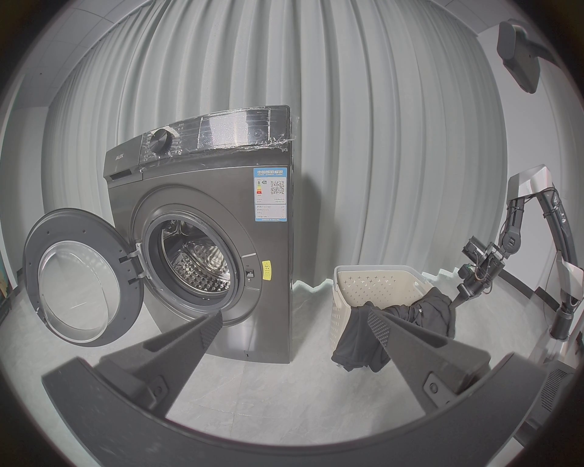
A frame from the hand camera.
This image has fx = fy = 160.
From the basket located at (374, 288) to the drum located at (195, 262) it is 33.1 inches.
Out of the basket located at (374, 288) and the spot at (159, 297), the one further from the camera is the basket located at (374, 288).
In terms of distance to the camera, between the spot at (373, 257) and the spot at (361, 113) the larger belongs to the spot at (373, 257).
